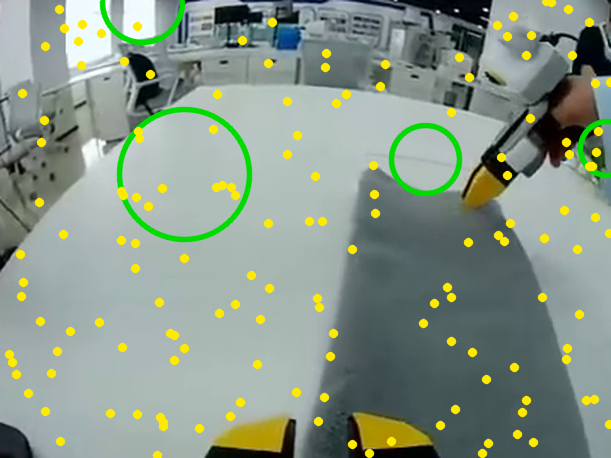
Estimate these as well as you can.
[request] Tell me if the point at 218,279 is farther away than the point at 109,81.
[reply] No
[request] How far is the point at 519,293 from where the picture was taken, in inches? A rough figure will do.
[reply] Seen from the camera, the point at 519,293 lies at a depth of 10 inches.
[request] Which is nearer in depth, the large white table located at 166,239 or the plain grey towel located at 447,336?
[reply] Weighing the large white table located at 166,239 against the plain grey towel located at 447,336 for camera distance, the nearer is the plain grey towel.
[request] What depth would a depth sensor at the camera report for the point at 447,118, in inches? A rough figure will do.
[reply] In this image, the depth of the point at 447,118 is roughly 33 inches.
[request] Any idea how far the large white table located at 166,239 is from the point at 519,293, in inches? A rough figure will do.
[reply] Between the large white table located at 166,239 and the point at 519,293, the distance is 13 inches.
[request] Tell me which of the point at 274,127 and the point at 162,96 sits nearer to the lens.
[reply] The point at 274,127 and the point at 162,96 differ in depth, and the closer of them is the point at 274,127.
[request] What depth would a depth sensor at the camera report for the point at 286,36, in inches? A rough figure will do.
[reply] Along the camera's viewing axis, the point at 286,36 is 121 inches out.
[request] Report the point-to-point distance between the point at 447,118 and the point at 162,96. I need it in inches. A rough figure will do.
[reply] A straight line from the point at 447,118 to the point at 162,96 would be 83 inches long.
